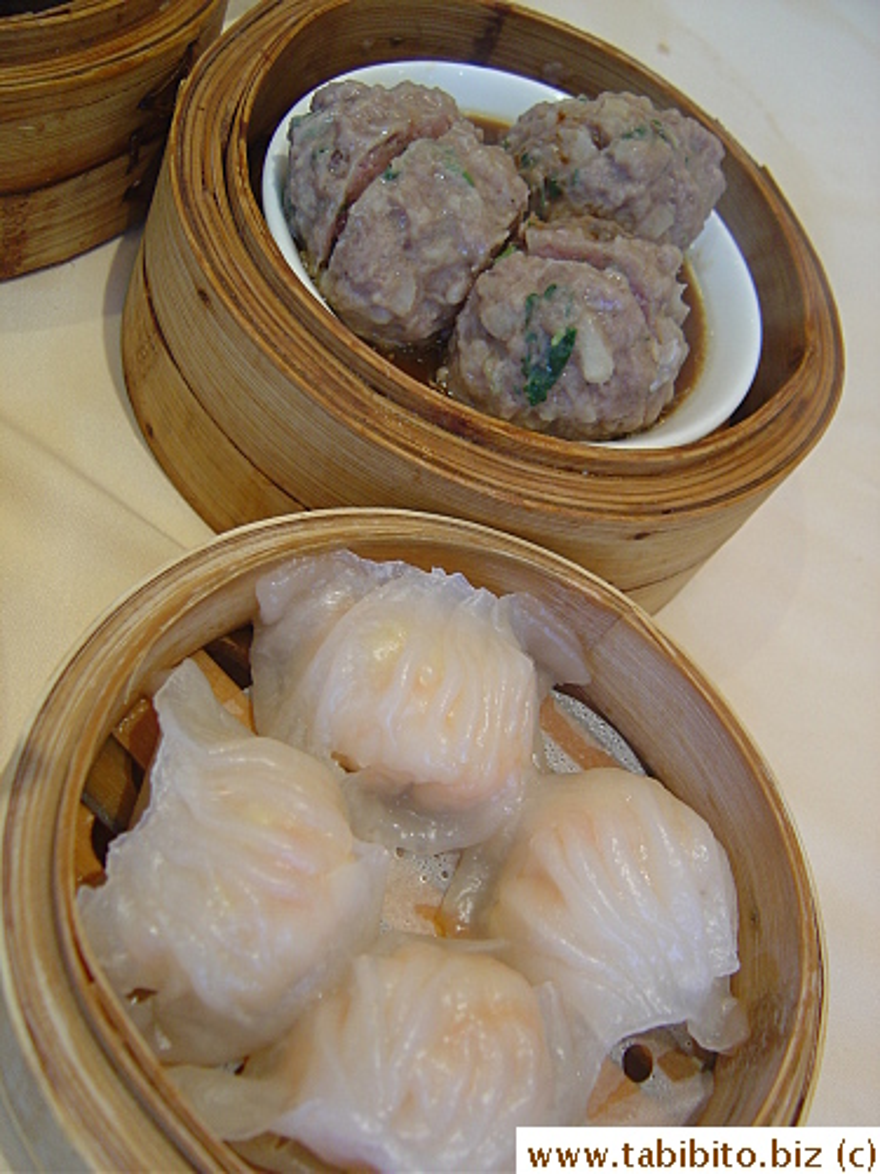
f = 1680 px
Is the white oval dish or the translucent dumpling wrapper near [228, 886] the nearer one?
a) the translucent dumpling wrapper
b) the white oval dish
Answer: a)
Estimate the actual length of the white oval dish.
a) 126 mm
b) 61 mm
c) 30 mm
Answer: a)
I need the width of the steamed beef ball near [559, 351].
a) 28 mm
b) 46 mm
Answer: b)
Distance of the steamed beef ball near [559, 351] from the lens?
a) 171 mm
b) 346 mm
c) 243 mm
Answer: b)
